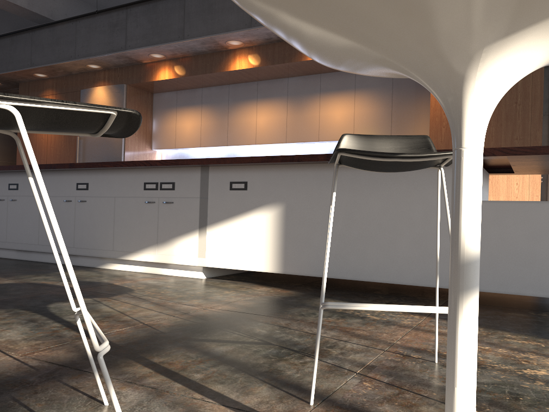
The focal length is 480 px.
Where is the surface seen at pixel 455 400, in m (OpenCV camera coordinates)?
(0.31, 0.34, 0.82)

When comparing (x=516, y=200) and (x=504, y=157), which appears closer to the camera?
(x=504, y=157)

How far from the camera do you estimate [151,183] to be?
164 inches

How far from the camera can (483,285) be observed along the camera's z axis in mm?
2846

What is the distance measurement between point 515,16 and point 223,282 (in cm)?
326

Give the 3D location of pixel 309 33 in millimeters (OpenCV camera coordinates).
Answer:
(65, -324, 910)

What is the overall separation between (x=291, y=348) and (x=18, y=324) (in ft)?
4.14

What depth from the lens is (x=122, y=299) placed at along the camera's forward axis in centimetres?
292

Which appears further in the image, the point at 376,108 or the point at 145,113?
the point at 145,113

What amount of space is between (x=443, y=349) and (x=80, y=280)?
9.05ft

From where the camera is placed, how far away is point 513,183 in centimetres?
467

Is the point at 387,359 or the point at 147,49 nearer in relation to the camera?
the point at 387,359

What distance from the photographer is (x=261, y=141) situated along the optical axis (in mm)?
6773

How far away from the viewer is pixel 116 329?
7.05ft

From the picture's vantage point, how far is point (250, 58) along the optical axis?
20.6 feet

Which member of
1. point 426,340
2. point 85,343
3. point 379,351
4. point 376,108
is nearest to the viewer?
point 85,343

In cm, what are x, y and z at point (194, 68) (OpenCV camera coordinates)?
(-110, -189, 671)

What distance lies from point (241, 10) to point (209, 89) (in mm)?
1703

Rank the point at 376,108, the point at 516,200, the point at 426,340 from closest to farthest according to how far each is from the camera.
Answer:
the point at 426,340 < the point at 516,200 < the point at 376,108

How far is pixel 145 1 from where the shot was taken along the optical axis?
6.40 metres

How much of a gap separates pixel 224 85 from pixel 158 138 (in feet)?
4.67

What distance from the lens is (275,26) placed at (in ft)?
3.12

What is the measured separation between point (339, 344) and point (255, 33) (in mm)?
4691
